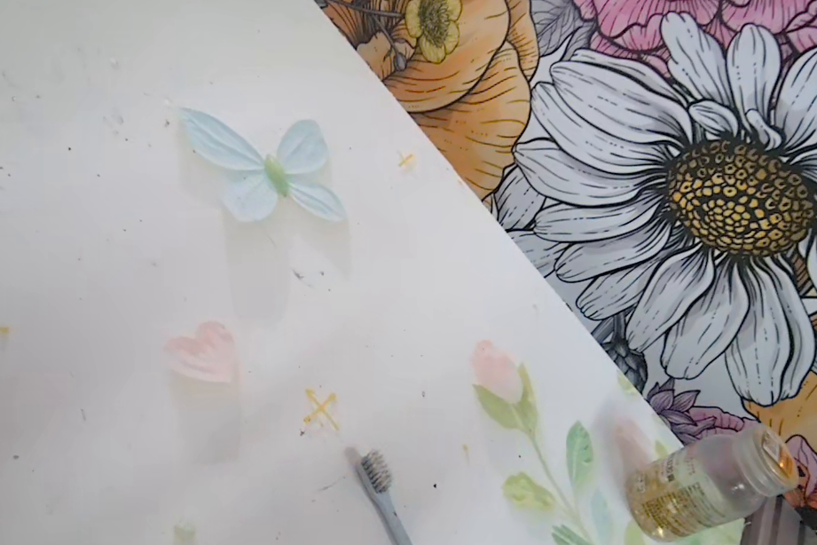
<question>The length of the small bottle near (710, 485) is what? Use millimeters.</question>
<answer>104</answer>
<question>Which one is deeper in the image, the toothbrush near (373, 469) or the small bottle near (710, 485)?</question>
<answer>small bottle</answer>
